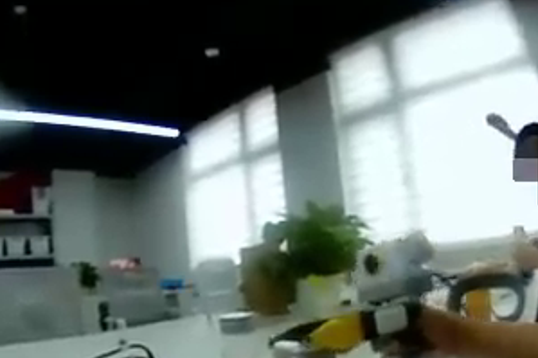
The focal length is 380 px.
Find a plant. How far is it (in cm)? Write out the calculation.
Position in the image: (322, 240)
Endpoints: (284, 261), (360, 219)
Apparent span = sqrt((360 - 284)**2 + (261 - 219)**2) = 87 px
Real span ~ 28.2 cm
Depth = focal length * real span / apparent span = 380 * 28.2 / 87 = 123.2 cm
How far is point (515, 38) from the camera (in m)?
1.957
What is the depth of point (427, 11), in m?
2.409
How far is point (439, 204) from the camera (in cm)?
249.3
